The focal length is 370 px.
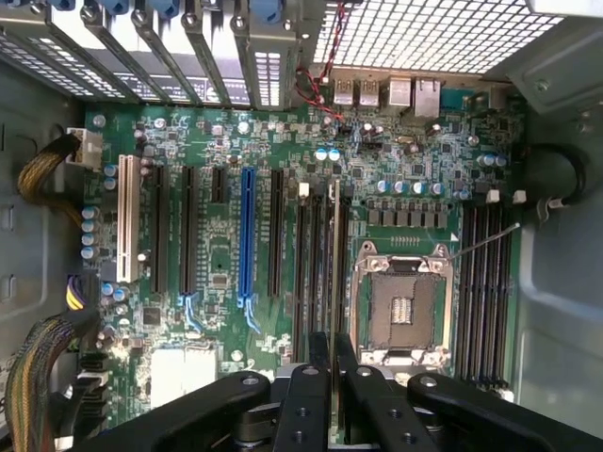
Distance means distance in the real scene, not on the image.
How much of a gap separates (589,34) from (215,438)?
214 mm

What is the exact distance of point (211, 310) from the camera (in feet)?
0.880

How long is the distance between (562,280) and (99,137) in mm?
328

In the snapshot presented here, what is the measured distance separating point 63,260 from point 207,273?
0.096 metres

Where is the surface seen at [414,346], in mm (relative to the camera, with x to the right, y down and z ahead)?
(85, 87, 277)

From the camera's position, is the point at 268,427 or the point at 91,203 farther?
the point at 91,203

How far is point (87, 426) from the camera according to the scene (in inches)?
9.69

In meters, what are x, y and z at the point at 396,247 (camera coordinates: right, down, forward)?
(0.071, 0.013, 0.275)

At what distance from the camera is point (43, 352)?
18.2cm

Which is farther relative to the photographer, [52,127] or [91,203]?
[91,203]

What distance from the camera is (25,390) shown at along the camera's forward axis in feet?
0.588

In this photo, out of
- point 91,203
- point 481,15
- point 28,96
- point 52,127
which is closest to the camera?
point 481,15

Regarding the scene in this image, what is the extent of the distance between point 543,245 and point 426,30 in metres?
0.178

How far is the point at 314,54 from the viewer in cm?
21.7

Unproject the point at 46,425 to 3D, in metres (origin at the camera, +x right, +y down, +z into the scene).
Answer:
(-0.132, 0.101, 0.190)

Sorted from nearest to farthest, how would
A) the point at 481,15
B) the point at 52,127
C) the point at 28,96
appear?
the point at 481,15, the point at 28,96, the point at 52,127

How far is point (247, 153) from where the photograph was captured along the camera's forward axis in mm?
266

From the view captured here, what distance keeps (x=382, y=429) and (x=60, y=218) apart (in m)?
0.247

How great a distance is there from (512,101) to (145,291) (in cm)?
30.5

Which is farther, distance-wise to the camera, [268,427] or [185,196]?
[185,196]

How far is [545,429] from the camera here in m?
0.078

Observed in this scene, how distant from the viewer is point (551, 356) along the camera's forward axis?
0.818 ft

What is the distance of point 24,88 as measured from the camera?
0.207 m
